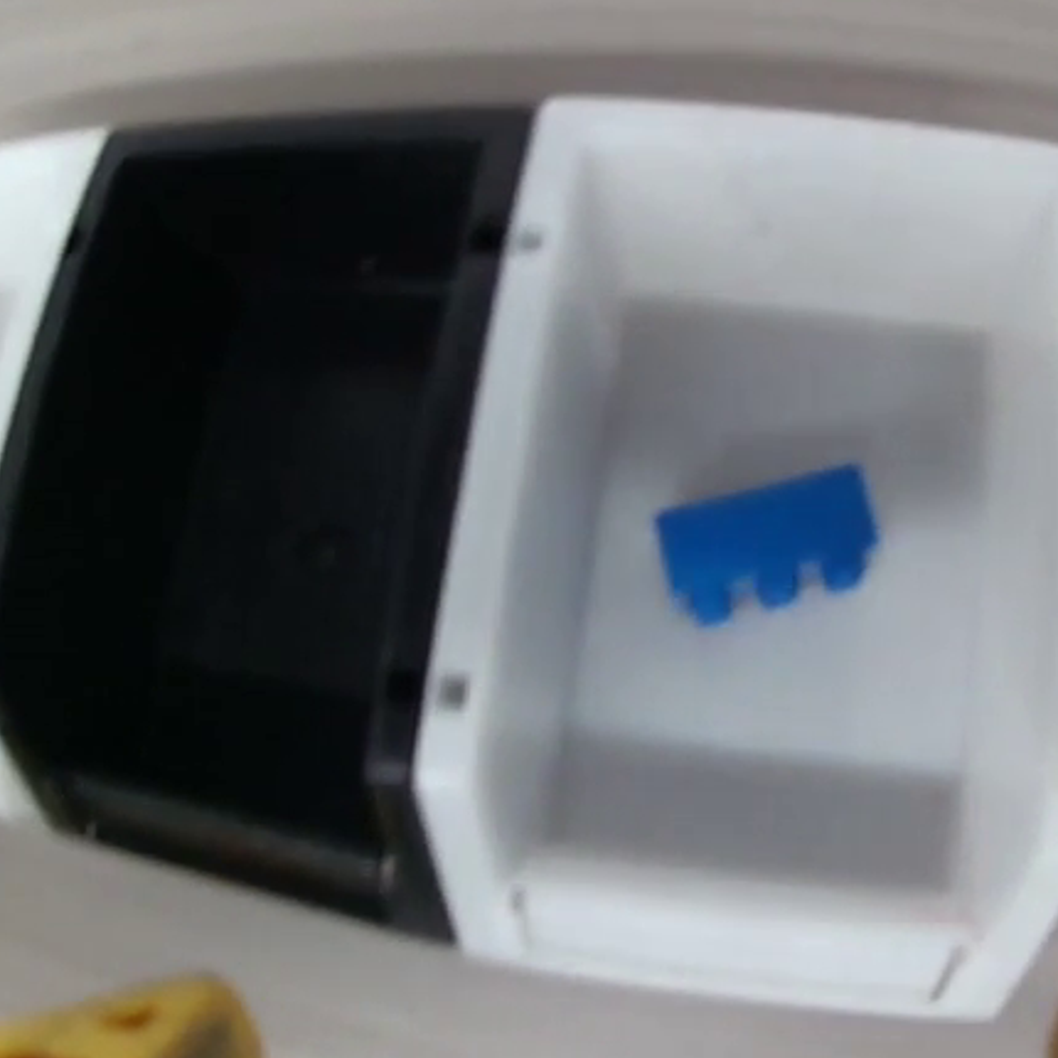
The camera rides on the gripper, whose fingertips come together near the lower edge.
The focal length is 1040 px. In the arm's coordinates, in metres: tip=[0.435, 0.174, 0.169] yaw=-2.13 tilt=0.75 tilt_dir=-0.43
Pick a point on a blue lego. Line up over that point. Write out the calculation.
Blue lego: at (768, 544)
Going straight down, the gripper lands at: (751, 925)
Gap right in the picture ≈ 0.005 m
Gap up in the picture ≈ 0.081 m
Picture right, in the arm's axes = (cos(yaw), sin(yaw)) = (cos(-2.13), sin(-2.13)) = (-0.531, -0.848)
Picture up, in the arm's axes = (-sin(yaw), cos(yaw)) = (0.848, -0.531)
Move = gap right * picture right + gap up * picture up = 0.005 * (-0.531, -0.848) + 0.081 * (0.848, -0.531) = (0.066, -0.047) m
Goal = tip + move = (0.435, 0.174) + (0.066, -0.047) = (0.501, 0.127) m
Length of the move = sqrt(0.066^2 + (-0.047)^2) = 0.081 m
Lined up before moving (within 0.02 m)? 0.081 >= 0.02, so no
